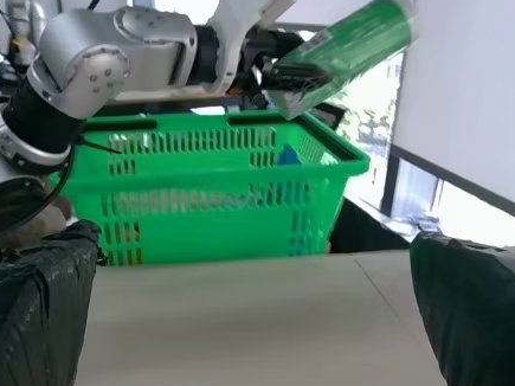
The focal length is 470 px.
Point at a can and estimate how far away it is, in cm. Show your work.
Location: (374, 32)
Opposite edges: (325, 29), (357, 77)
Apparent size = √((357 − 325)² + (77 − 29)²) = 58 px
Actual size ≈ 5.3 cm
Depth = focal length × actual size / apparent size = 470 × 5.3 / 58 = 42.9 cm
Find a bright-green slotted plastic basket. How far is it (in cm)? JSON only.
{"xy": [156, 207], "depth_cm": 59.3}
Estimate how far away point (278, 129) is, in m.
0.823
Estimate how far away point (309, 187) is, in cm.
60.2
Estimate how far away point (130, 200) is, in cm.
58.5
